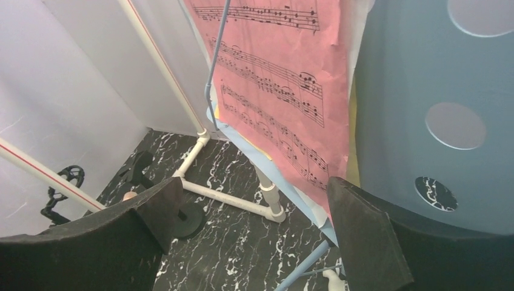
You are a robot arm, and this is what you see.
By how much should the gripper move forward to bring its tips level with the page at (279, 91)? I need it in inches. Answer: 2.3 inches.
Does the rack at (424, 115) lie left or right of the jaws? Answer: Right.
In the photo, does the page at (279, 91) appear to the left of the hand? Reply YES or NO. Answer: NO.
